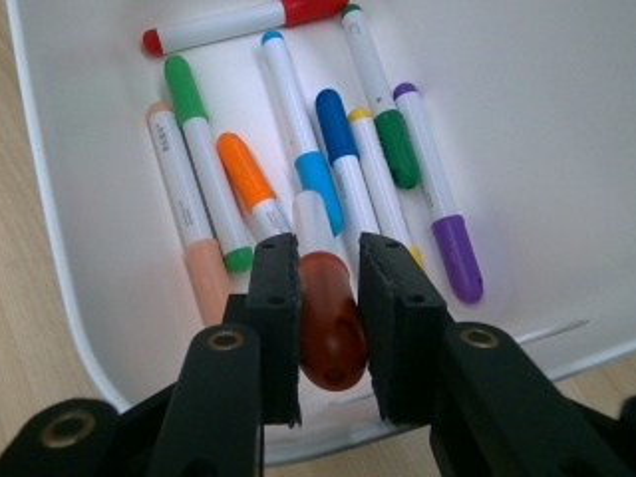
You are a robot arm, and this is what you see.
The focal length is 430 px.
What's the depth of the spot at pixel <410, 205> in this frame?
I'd estimate 254 millimetres.
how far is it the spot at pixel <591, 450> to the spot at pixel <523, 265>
They're about 189 millimetres apart.
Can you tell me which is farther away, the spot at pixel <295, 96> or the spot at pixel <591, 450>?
It's the spot at pixel <295, 96>.
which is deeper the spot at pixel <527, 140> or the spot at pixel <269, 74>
The spot at pixel <269, 74> is more distant.
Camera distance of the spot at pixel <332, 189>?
242 millimetres.
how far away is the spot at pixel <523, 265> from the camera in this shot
The spot at pixel <523, 265> sits about 223 millimetres away.
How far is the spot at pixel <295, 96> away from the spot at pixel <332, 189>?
They're about 64 millimetres apart.
